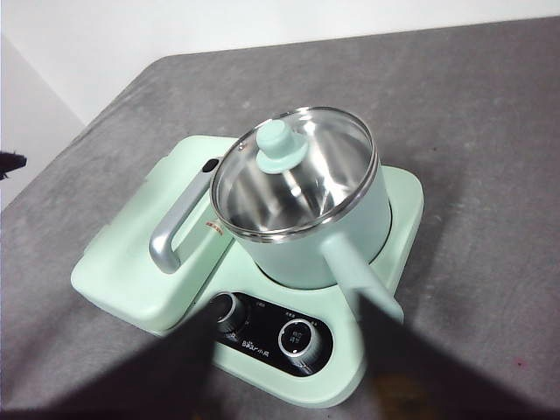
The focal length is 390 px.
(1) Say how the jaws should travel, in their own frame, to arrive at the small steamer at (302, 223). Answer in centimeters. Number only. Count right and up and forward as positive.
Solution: (1, -5, 18)
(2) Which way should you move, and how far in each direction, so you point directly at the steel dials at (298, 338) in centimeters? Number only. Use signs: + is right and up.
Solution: (1, -14)
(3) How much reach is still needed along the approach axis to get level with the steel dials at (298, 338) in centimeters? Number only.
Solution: 16
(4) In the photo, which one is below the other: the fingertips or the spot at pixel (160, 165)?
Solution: the fingertips
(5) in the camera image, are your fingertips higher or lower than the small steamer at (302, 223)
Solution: lower
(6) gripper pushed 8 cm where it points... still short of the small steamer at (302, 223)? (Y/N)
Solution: Y
